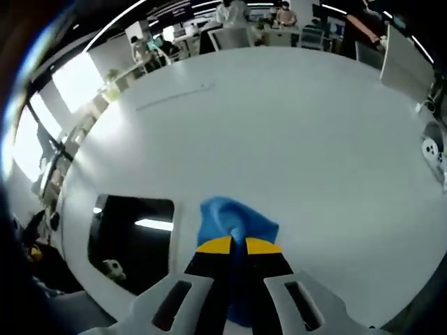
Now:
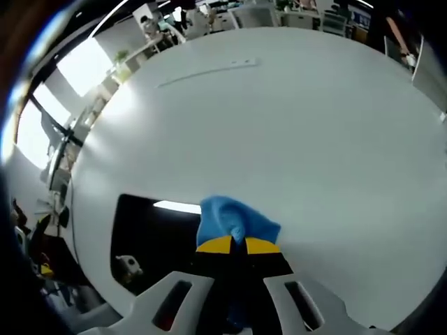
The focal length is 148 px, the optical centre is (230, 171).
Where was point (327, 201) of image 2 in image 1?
[239, 190]
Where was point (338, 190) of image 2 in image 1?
[251, 181]
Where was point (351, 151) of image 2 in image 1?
[272, 148]
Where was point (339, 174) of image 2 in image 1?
[254, 169]
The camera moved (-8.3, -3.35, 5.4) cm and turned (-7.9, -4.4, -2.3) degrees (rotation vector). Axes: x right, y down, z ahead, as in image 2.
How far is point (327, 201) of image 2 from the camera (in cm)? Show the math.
In image 1: (239, 190)
Lens distortion: too large to triangulate
Depth ~ 13.6 cm
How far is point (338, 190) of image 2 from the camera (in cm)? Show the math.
In image 1: (251, 181)
Lens distortion: too large to triangulate
Depth ~ 13.7 cm
